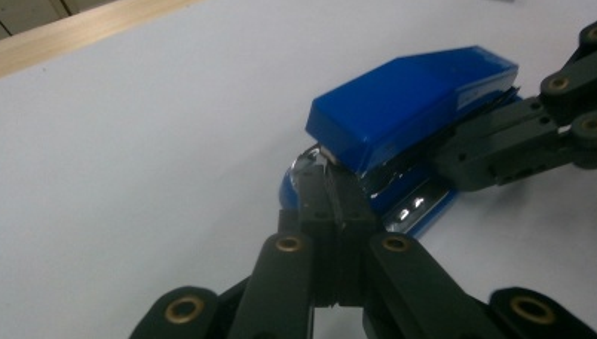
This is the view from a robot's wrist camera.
- What's the depth of the stapler located at (415, 91) in this frame? I need it in centimetres. Digits only.
= 10.1
- Looking at this photo, is pixel (372, 26) or pixel (440, 216) farther from where the picture was taken?
= pixel (372, 26)
- Which is nearer in depth, pixel (186, 45) or pixel (121, 237)?
= pixel (121, 237)
- Which of pixel (247, 31) and pixel (522, 231) is the camera farther from?
= pixel (247, 31)
- How far does the camera sit from pixel (311, 70)? I need it in centimetres. Digits only.
= 20.0
